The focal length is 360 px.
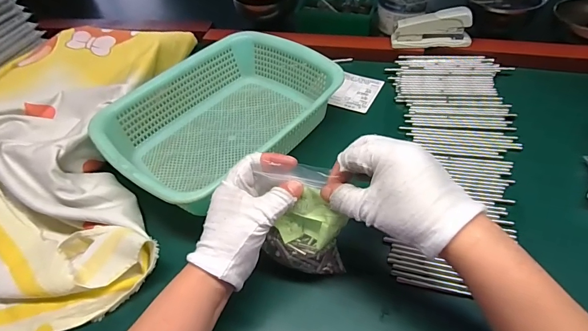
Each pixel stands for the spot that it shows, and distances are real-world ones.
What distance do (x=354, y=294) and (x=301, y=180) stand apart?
0.13m

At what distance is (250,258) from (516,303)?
200 mm

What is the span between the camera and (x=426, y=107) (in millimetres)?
531

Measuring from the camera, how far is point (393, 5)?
1.983ft

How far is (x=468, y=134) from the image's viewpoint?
492 millimetres

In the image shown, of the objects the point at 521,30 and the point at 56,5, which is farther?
the point at 56,5

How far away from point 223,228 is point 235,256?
26 mm

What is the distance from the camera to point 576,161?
0.45 m

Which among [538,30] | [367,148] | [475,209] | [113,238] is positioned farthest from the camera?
[538,30]

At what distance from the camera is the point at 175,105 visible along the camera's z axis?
53.9cm

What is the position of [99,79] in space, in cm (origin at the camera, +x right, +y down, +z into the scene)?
(-30.8, -13.7, 57.0)

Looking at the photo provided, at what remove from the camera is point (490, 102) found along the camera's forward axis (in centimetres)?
52.3

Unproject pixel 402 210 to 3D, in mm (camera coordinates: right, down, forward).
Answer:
(80, 34, 266)

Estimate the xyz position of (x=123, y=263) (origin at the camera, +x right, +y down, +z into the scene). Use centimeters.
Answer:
(-17.8, 10.2, 37.5)

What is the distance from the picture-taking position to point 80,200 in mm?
430

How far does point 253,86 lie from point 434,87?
0.28 meters

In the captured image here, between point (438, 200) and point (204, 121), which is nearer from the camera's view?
point (438, 200)

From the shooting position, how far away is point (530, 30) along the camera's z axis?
62.7 centimetres

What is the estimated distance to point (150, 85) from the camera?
50.4 cm

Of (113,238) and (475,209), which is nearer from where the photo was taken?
(475,209)

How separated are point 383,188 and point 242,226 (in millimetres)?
120

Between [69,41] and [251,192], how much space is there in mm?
497

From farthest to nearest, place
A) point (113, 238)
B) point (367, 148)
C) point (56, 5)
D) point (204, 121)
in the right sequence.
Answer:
1. point (56, 5)
2. point (204, 121)
3. point (113, 238)
4. point (367, 148)
